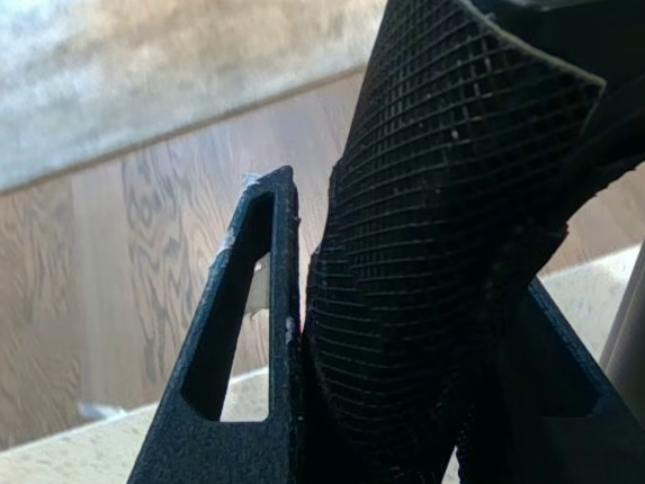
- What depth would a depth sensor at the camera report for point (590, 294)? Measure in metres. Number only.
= 0.42
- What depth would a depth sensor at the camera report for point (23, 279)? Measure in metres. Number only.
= 1.66
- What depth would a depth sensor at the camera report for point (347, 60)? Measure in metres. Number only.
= 1.84
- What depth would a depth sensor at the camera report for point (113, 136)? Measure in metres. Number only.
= 1.86
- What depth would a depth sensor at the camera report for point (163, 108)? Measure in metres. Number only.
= 1.88
